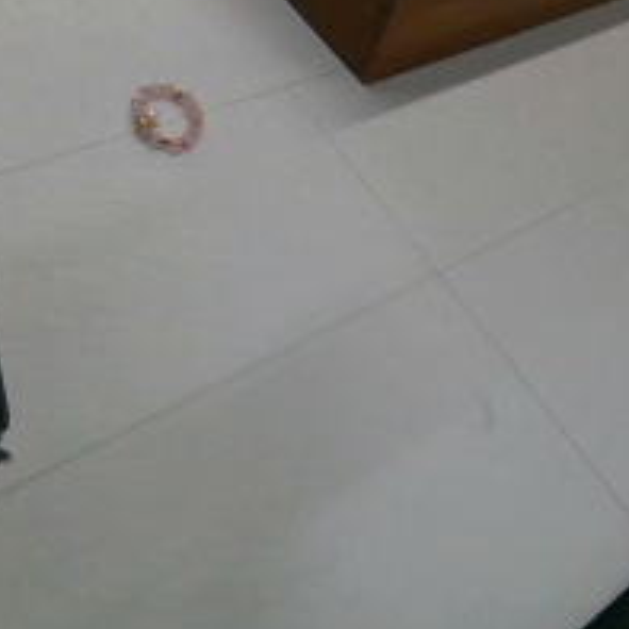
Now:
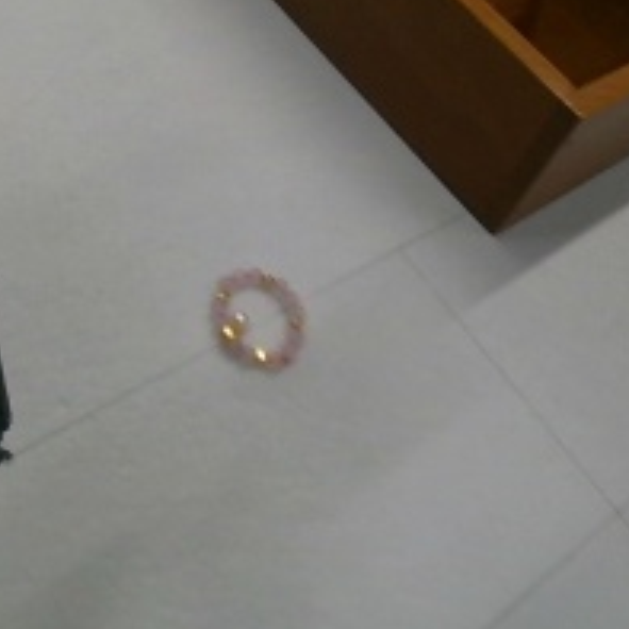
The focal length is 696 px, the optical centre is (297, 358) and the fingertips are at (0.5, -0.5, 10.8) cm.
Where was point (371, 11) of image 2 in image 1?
out of view
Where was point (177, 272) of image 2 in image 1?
[106, 81]
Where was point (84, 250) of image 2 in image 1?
[35, 60]
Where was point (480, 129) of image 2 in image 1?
out of view
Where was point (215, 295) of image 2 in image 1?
[135, 97]
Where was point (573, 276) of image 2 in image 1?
[427, 119]
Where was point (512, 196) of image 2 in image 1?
[372, 45]
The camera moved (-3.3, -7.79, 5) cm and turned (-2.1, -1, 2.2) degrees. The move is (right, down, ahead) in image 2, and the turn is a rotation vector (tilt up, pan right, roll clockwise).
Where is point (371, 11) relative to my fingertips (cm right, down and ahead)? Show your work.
In image 1: out of view, so can't triangulate
Estimated depth ≈ 20.5 cm
Right of the camera = (x - centre x) * depth / focal length = (371 - 297) * 20.5 / 696 = 2.2 cm
Down from the camera = (y - centre y) * depth / focal length = (11 - 358) * 20.5 / 696 = -10.2 cm
From the fingertips = (right, down, depth) - fingertips = (2.2, -10.2, 20.5) - (0.5, -0.5, 10.8) = (1.7, -9.7, 9.7) cm
Is that point where the fingertips would close? no
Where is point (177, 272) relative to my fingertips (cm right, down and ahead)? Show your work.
In image 1: (106, 81)
Lens distortion: small
Corrected for the turn = (106, 81) rotated by (2.1, 1, -2.2) degrees = (105, 60)
Shift in y = 60 - 272 = -212 px
Pixels from centre = 60 - 358 = -298 px
Depth = (focal length * move down - pixels from centre * move ahead) / shift = (696 * (-7.79) - (-298) * 5) / (-212) = (-5421.84 - (-1490)) / (-212) = -3931.84 / (-212) = 18.5 cm
Right of the camera = (x - centre x) * depth / focal length = (177 - 297) * 18.5 / 696 = -3.2 cm
Down from the camera = (y - centre y) * depth / focal length = (272 - 358) * 18.5 / 696 = -2.3 cm
From the fingertips = (right, down, depth) - fingertips = (-3.2, -2.3, 18.5) - (0.5, -0.5, 10.8) = (-3.7, -1.8, 7.7) cm
Is that point where the fingertips would close? no
